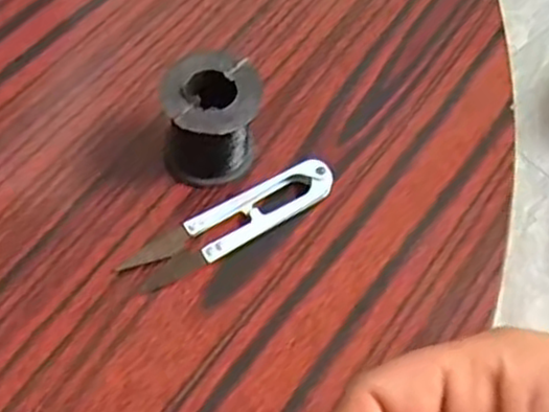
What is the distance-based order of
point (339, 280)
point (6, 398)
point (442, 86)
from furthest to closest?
point (442, 86) → point (339, 280) → point (6, 398)

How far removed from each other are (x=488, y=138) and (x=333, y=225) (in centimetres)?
9.2

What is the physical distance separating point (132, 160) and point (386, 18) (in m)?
0.16

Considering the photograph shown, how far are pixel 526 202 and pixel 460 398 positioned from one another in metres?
1.08

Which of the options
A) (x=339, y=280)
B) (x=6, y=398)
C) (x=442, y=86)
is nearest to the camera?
(x=6, y=398)

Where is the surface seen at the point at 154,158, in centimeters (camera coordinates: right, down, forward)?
(-5.7, -2.2, 37.0)

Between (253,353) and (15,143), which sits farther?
(15,143)

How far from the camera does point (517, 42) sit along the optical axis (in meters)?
1.39

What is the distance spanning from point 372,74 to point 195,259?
0.454 ft

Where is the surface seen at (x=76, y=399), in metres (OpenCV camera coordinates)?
(-0.077, 0.076, 0.306)

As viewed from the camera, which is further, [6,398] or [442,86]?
[442,86]

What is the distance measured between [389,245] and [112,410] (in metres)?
0.14

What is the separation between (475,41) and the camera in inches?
16.34

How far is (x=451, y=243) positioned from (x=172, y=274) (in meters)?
0.12

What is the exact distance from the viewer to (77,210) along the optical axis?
35.3 centimetres

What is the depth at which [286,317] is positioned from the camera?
1.080 feet

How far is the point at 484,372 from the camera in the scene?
0.645 ft

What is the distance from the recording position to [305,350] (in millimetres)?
321

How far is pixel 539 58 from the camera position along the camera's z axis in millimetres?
1364

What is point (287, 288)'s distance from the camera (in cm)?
33.5

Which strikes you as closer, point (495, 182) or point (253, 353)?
point (253, 353)

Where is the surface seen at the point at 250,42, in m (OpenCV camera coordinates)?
(-0.013, -0.087, 0.415)

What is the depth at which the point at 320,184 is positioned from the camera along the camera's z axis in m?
0.35
